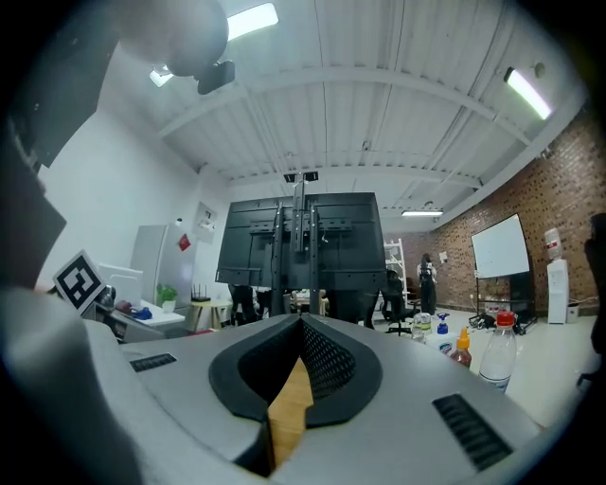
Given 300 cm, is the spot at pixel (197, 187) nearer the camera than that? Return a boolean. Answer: true
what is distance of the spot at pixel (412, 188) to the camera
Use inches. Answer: Close to 110.2 in.
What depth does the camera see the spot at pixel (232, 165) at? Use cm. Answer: It's 229.9 cm away.
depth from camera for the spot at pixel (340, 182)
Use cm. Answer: That's 282.4 cm.
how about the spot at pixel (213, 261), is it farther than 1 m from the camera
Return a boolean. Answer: true
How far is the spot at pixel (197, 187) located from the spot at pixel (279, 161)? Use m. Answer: The distance is about 1.483 m.
